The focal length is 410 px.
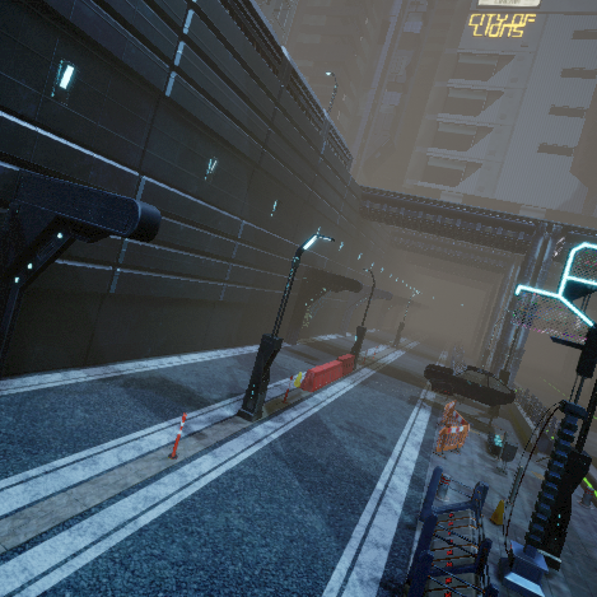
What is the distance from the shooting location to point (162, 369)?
13875 millimetres

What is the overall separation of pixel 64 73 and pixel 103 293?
225 inches

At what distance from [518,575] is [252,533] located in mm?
5056

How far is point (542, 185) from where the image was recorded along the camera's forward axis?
6240cm

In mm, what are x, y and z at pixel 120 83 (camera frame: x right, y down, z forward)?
(-4658, -5631, 10221)

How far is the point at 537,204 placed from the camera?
62.6 metres

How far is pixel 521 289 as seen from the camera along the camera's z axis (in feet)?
27.1

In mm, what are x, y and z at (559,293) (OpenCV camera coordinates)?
(5040, -125, 8019)

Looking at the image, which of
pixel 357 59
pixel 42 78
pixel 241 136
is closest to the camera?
pixel 42 78

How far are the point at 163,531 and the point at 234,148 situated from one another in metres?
12.7

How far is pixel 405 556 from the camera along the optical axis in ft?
25.9

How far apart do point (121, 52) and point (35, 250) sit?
5.41 m

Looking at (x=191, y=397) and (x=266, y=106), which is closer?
(x=191, y=397)

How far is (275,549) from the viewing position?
275 inches

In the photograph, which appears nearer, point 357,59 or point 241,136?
point 241,136

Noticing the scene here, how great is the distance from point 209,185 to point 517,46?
72453 millimetres

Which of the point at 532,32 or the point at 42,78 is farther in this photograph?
the point at 532,32

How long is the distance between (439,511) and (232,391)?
7250 millimetres

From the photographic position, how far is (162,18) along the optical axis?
35.2ft

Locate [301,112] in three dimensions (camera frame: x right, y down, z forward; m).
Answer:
(0.10, -8.86, 18.88)

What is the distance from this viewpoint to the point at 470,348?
229 ft

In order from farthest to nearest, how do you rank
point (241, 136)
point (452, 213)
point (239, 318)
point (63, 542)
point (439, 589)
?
point (452, 213), point (239, 318), point (241, 136), point (439, 589), point (63, 542)

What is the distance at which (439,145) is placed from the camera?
68.5m
